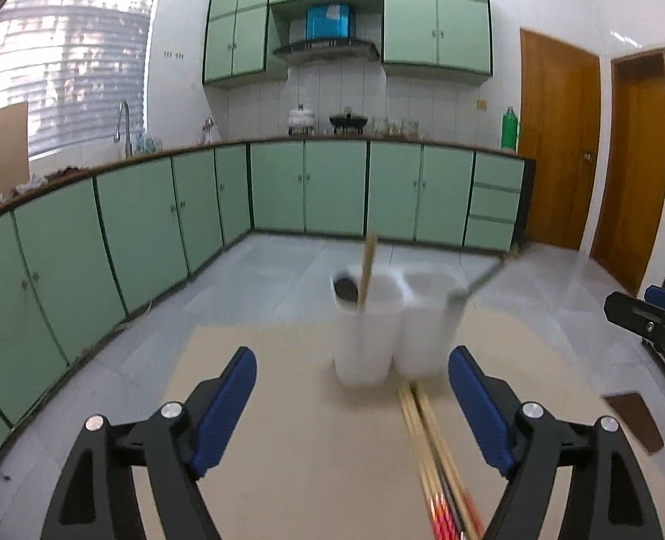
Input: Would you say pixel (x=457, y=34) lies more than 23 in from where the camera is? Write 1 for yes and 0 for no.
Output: 1
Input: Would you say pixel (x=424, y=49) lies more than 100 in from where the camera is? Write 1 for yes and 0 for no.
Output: 0
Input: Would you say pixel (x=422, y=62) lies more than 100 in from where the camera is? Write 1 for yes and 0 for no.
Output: 0
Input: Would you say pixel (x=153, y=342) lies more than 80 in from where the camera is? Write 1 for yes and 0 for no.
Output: 0
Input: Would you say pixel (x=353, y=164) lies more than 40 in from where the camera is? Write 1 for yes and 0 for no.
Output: 1
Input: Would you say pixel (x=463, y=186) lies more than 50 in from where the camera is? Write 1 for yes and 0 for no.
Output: 1
